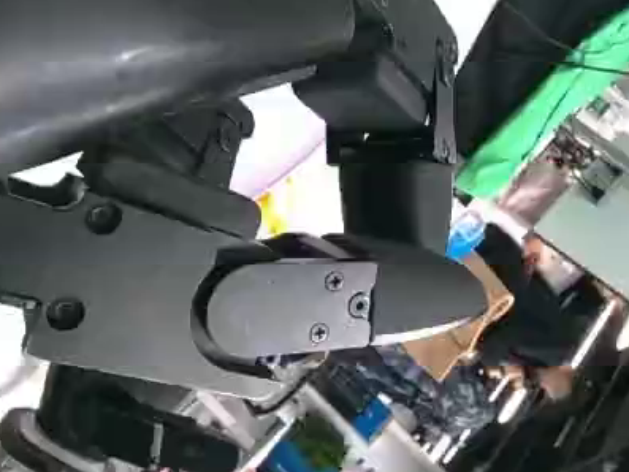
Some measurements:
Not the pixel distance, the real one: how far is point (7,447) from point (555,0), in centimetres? 80.9 cm
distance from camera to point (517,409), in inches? 207.3 in
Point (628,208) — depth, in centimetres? 148.2 cm
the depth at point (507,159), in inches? 40.9 in
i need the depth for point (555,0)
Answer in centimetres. 82.3 cm
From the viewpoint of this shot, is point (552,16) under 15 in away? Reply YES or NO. NO
